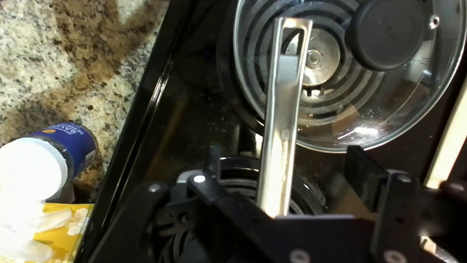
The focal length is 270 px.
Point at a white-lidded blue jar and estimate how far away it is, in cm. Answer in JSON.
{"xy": [69, 146], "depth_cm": 29.1}
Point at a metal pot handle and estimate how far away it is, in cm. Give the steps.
Position in the image: (280, 127)
Endpoints: (266, 115), (297, 119)
Apparent size = sqrt((297 - 266)**2 + (119 - 115)**2) = 31 px
Real size ~ 2.0 cm
Depth = focal length * real size / apparent size = 270 * 2.0 / 31 = 17.4 cm
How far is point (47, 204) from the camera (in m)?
0.304
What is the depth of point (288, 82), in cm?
16.4
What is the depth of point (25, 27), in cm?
30.6
